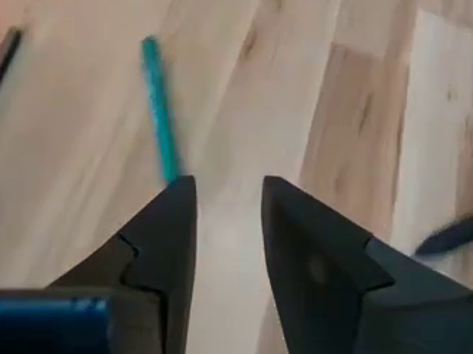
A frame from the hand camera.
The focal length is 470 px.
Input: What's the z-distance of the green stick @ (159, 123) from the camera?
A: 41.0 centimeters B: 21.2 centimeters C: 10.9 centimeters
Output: B: 21.2 centimeters
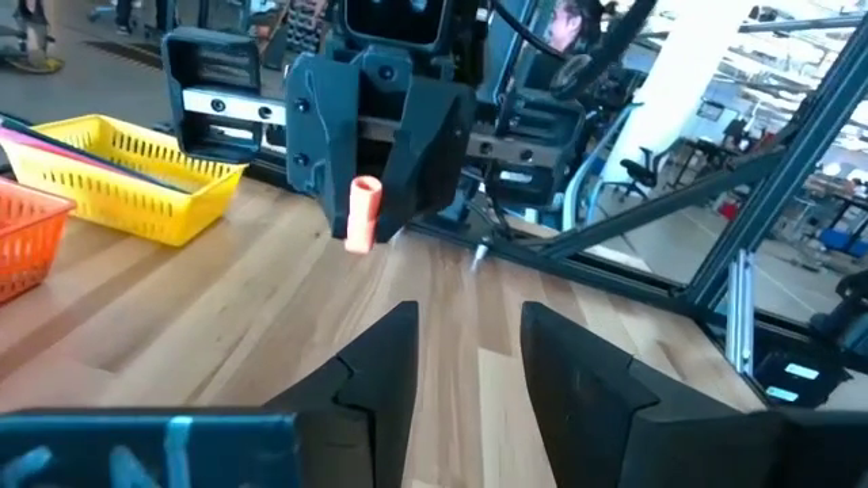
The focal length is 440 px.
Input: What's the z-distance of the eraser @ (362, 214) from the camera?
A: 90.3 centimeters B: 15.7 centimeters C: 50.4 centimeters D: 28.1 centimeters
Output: B: 15.7 centimeters
